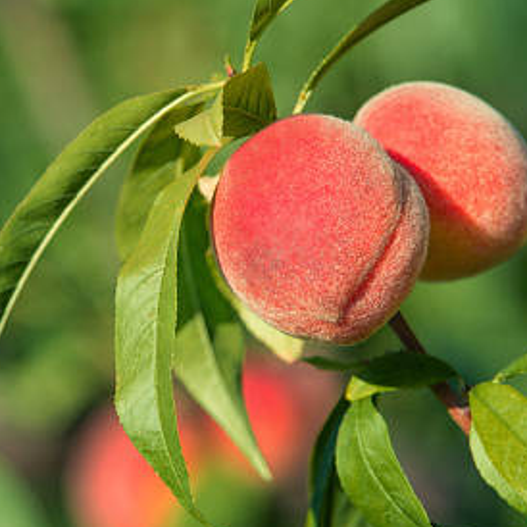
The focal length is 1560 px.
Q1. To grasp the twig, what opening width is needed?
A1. 5 millimetres

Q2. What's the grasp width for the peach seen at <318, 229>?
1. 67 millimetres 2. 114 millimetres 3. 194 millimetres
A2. 1

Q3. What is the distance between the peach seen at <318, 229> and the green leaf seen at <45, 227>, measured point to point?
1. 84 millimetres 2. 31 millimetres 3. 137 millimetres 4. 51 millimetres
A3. 1

